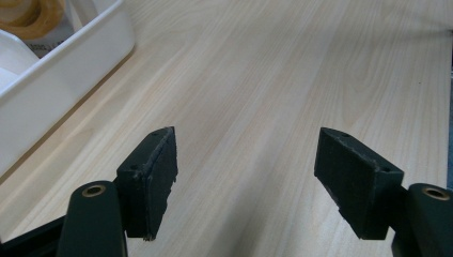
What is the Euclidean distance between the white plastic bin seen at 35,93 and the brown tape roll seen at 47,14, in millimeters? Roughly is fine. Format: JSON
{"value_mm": 56}
